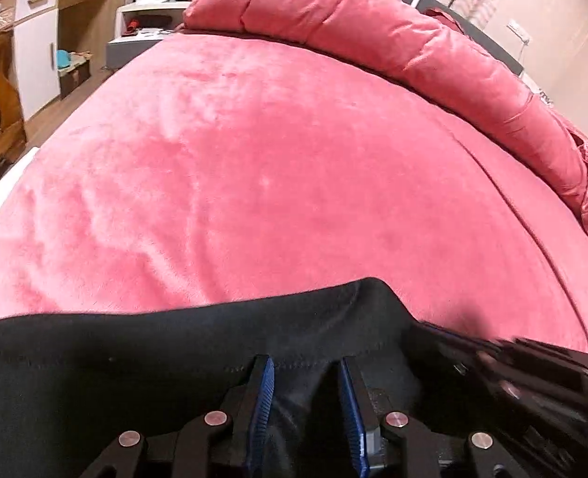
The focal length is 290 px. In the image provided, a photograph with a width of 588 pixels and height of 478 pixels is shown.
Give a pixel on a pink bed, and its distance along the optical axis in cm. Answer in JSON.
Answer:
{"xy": [288, 185], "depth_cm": 19.1}

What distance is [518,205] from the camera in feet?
1.069

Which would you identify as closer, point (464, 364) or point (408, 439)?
point (408, 439)

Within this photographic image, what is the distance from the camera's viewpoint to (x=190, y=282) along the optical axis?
13.3cm

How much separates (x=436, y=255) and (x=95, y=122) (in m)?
0.313

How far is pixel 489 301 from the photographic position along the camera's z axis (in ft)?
0.596

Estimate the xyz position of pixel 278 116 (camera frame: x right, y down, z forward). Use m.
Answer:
(-0.015, -0.114, 0.250)

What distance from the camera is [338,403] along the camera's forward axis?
0.357 feet

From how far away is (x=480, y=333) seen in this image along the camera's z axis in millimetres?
159

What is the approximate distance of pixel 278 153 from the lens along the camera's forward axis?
8.33 inches

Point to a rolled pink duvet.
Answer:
(382, 30)

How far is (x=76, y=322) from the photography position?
0.097 meters

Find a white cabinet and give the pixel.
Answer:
(34, 54)

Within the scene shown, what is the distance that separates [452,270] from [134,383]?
8.21 inches

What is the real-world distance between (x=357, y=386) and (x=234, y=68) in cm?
37.1

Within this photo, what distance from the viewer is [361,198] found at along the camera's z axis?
20.4 cm

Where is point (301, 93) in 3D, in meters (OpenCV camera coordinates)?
(0.007, -0.169, 0.301)

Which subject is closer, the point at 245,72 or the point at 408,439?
the point at 408,439

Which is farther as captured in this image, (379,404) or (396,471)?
(379,404)

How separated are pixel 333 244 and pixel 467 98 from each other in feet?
1.780
